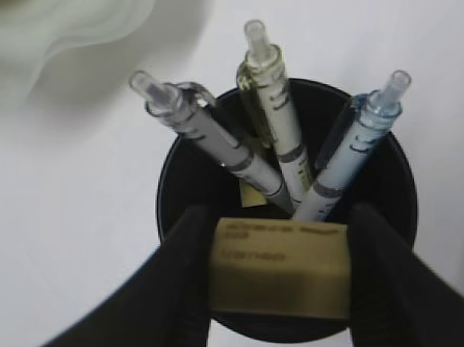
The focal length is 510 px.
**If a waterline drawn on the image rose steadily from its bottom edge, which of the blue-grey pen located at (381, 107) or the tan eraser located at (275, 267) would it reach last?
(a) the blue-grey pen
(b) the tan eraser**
a

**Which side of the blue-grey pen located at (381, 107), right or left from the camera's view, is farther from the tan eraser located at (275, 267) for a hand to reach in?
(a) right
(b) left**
a

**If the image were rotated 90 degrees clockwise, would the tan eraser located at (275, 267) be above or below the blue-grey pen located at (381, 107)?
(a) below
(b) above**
b

